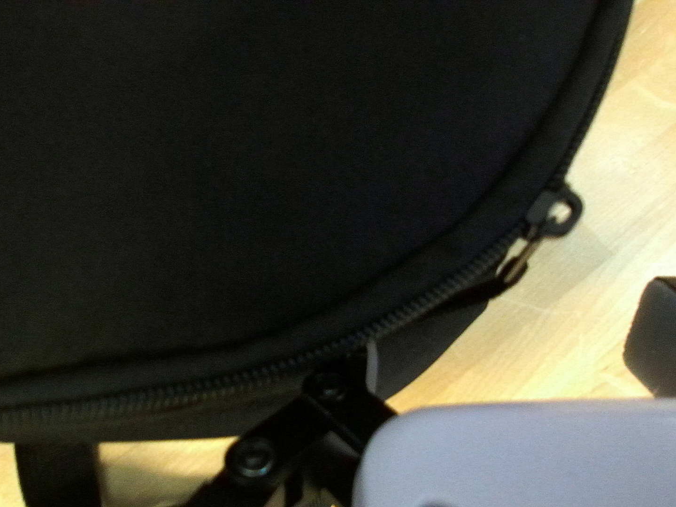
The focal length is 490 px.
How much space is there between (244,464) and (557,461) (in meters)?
0.05

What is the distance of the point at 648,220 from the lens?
0.763ft

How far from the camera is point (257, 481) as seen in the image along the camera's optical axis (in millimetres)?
89

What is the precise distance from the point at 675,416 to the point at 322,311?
66mm

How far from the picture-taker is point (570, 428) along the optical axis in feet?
0.26

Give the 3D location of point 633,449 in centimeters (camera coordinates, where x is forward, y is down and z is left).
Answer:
(7.6, 2.9, -4.3)

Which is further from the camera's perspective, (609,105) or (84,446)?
(609,105)

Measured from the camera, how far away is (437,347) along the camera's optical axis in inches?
7.97

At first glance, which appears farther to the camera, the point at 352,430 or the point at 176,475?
the point at 176,475

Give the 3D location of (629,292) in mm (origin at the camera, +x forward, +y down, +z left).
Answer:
(223, 17, -125)

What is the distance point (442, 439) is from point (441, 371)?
5.38 inches

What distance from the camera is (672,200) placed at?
236 mm

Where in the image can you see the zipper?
[433,302]

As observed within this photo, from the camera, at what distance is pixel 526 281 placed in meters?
0.22

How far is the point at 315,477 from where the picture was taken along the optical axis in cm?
10.2

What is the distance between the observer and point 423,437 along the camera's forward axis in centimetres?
7.7

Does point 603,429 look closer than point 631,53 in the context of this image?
Yes

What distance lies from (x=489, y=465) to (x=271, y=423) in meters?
0.05
